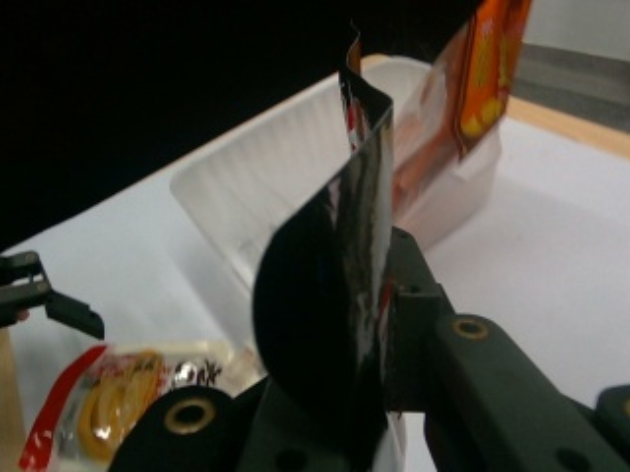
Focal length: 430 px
How far back from the spot at column 443, row 193 is the spot at column 195, row 311 along the optical axis? [centimeters] Leave out the unit.
=> 4.7
Tell me which of the spot at column 28, row 174 and the spot at column 8, row 443 sits nearer to the lens.
=> spot at column 8, row 443
Camera-to-spot at column 583, row 156 range? [centimeters] Leave out the unit.
=> 36.8
which one is more distant the spot at column 164, row 217 or the spot at column 445, row 54
=> spot at column 164, row 217
Distance, the spot at column 28, row 174 to the spot at column 583, row 156? [centimeters] Leave out the unit.
=> 104.8
Between the spot at column 8, row 443 and the spot at column 164, row 217, how far is it? [centimeters] Leave out the unit.
=> 22.6
If you stretched a string from the spot at column 443, row 193 straight to the spot at column 195, row 311, how long would it be? [centimeters] Leave out the unit.
=> 21.6
